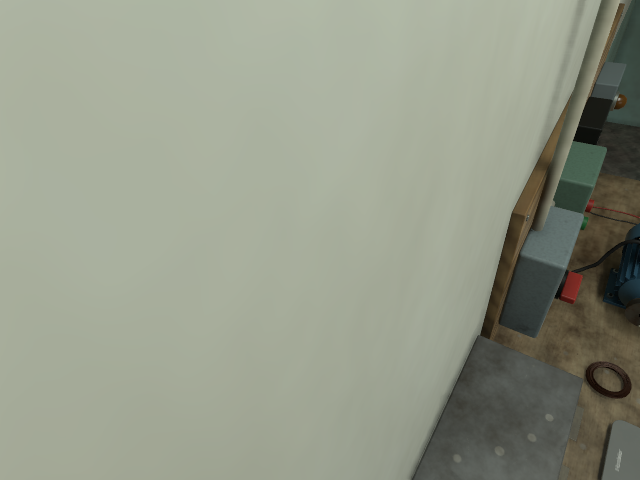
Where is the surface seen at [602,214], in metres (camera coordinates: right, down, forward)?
(0.854, -0.077, 1.276)

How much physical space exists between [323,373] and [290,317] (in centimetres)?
5.1

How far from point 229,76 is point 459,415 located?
65.0cm

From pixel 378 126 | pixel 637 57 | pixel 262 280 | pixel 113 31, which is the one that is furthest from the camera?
pixel 637 57

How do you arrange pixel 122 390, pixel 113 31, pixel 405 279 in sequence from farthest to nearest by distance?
pixel 405 279 → pixel 122 390 → pixel 113 31

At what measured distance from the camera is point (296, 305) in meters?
0.135

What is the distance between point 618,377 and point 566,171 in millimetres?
490

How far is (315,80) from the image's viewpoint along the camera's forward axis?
0.345 feet

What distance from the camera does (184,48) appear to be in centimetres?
7.1

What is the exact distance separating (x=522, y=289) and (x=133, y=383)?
2.409 ft

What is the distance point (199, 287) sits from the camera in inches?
3.69

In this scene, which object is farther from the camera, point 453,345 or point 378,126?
point 453,345

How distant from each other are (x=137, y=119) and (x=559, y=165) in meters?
0.658

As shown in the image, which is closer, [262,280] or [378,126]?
[262,280]

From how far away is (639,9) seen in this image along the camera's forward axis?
8.617 ft

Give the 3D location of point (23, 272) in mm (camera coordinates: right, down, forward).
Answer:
(-43, 5, 61)

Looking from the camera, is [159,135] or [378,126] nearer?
[159,135]

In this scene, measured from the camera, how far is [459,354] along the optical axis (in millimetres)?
589

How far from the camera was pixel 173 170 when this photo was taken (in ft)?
0.255

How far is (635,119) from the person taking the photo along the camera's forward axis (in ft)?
9.905

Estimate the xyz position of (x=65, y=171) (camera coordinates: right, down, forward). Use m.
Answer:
(-0.037, -0.010, 0.061)

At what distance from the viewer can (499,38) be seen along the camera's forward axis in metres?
0.236

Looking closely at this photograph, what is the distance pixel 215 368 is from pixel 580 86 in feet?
1.930
